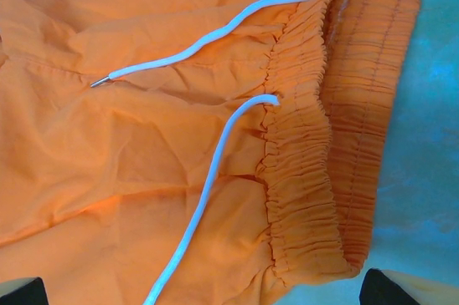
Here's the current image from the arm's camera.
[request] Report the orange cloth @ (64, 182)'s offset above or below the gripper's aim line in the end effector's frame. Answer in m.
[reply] down 0.054 meters
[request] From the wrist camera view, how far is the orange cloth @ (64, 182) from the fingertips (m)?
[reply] 0.205 meters
